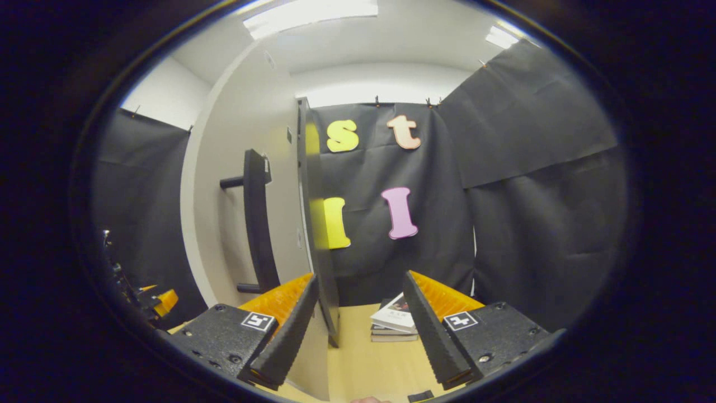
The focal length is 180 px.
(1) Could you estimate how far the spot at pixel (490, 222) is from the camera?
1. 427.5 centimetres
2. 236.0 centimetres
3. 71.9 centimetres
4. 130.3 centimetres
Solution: 3
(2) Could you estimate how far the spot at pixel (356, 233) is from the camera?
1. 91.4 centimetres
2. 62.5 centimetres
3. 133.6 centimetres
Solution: 1
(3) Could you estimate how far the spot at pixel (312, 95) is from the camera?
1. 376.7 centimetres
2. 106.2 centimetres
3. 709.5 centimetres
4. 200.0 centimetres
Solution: 2
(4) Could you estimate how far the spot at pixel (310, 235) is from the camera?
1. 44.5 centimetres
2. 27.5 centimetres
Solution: 1
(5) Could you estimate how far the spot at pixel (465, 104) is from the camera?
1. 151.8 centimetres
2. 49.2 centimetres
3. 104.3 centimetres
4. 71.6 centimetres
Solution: 4
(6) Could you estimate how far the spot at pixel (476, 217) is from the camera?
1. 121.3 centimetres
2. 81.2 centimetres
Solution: 2
